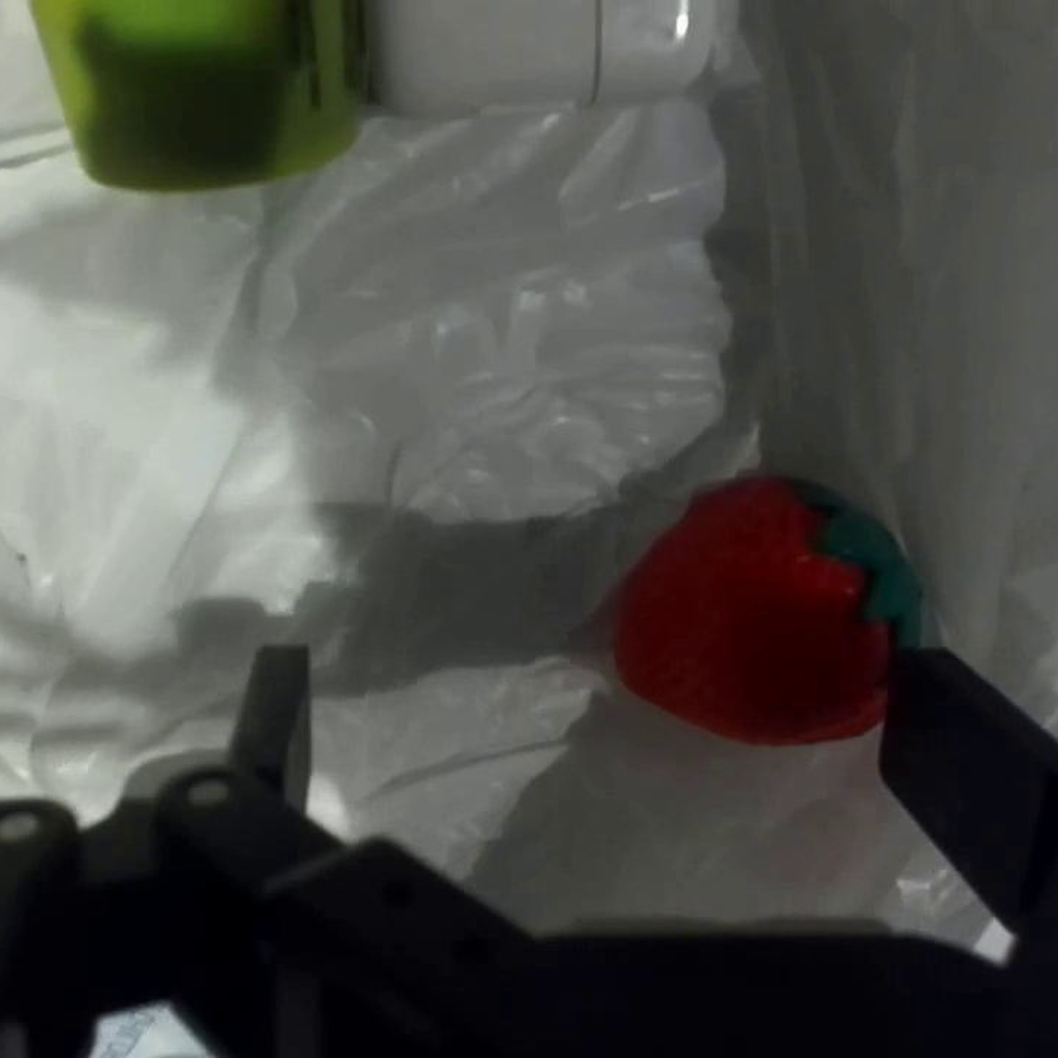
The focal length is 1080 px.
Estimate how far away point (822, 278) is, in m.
0.172
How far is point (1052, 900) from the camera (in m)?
0.091
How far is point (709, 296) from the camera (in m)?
0.177
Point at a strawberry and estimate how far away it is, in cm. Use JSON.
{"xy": [769, 592], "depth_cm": 16.8}
